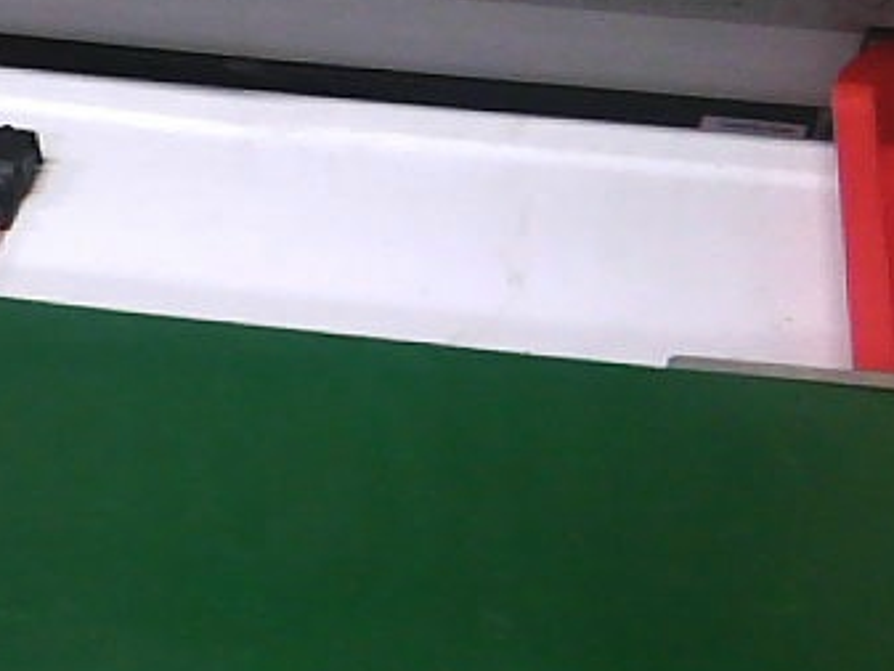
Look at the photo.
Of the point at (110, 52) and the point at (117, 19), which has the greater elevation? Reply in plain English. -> It's the point at (117, 19).
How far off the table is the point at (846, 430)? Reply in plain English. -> It's 2.7 inches up.
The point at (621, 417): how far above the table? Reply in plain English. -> It's 2.7 inches up.
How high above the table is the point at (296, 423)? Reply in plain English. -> Its height is 2.7 inches.
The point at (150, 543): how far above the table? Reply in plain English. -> It's 2.6 inches up.
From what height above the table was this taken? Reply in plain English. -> The camera is at 13.5 inches.
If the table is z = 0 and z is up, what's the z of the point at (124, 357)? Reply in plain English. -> It's 2.7 inches up.
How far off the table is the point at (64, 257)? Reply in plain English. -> Its height is 0.0 inches.
